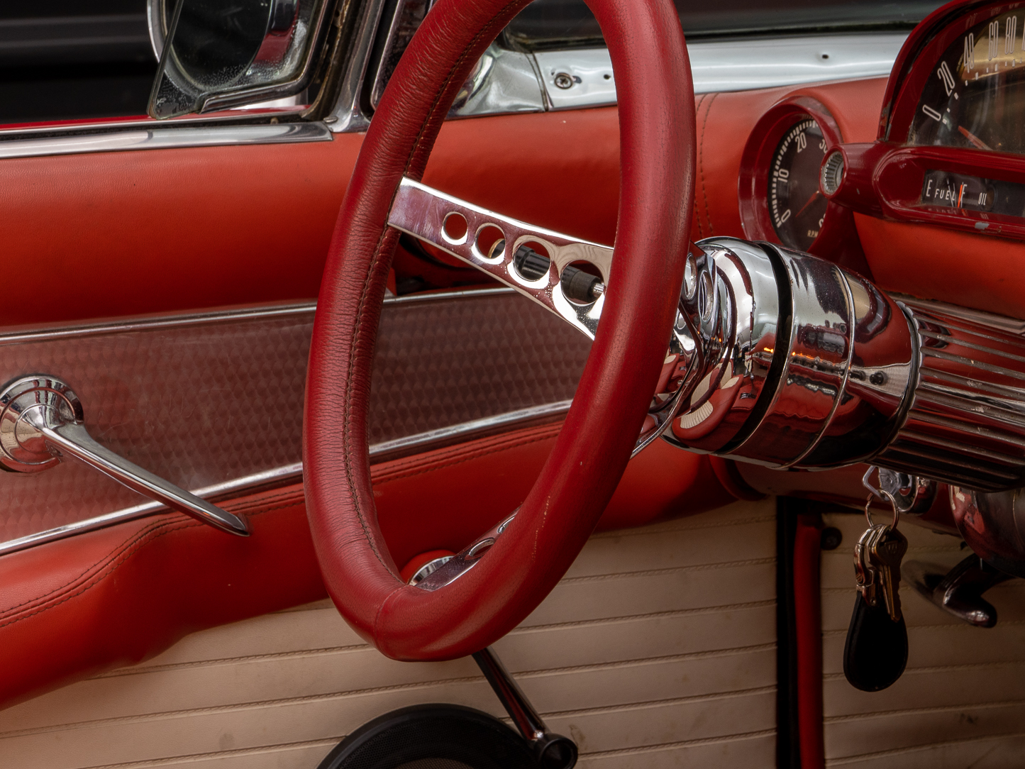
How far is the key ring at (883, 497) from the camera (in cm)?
193.3
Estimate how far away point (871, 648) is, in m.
1.94
